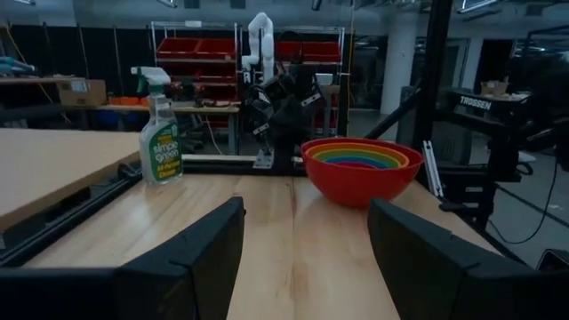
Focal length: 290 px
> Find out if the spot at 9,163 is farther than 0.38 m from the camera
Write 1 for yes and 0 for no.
1
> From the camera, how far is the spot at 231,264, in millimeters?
roughly 86 mm
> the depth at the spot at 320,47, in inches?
roughly 149.5 in
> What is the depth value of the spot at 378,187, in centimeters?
roughly 52.2 cm
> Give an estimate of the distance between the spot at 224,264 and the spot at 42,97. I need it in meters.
roughly 3.807 m
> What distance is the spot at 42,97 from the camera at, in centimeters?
roughly 289.4 cm
